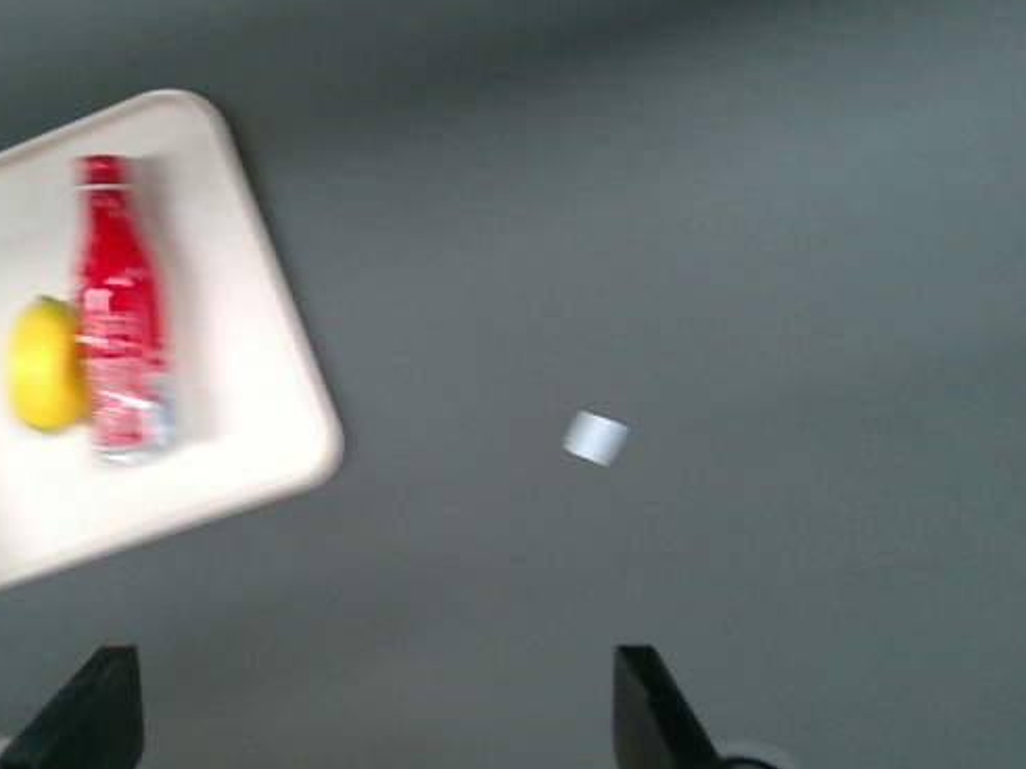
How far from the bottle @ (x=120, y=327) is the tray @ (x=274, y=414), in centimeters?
roughly 11.2 centimeters
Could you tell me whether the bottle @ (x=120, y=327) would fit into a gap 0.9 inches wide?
no
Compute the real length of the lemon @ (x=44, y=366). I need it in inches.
roughly 3.2 inches
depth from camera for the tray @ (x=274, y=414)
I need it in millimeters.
roughly 533 millimeters
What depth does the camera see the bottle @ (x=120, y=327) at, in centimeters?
roughly 48.9 centimeters
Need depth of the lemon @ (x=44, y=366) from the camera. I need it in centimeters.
roughly 48.8 centimeters
